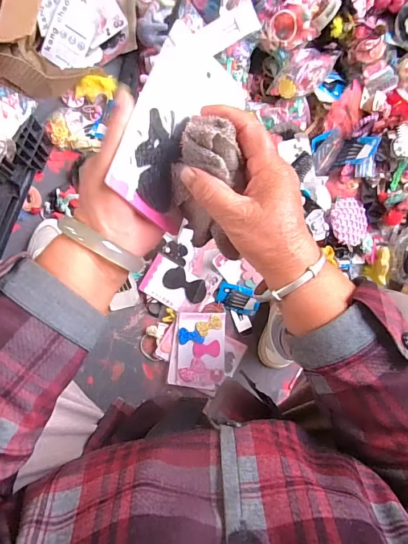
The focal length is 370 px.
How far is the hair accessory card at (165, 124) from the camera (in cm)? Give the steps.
Opposite edges: (215, 59), (134, 209)
Actual size ≈ 13.7 cm
Size in pixels = √((215 − 134)² + (209 − 59)²) = 170 px
Depth = focal length × actual size ÷ size in pixels = 370 × 13.7 ÷ 170 = 29.8 cm
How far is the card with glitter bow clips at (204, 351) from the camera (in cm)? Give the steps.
Opposite edges: (201, 312), (200, 389)
Actual size ≈ 15.5 cm
Size in pixels = √((201 − 200)² + (389 − 312)²) = 77 px
Depth = focal length × actual size ÷ size in pixels = 370 × 15.5 ÷ 77 = 74.5 cm
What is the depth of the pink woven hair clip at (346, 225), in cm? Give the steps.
Opposite edges: (348, 197), (348, 247)
Actual size ≈ 10.4 cm
Size in pixels = 247 − 197 = 50 px
Depth = focal length × actual size ÷ size in pixels = 370 × 10.4 ÷ 50 = 77.0 cm
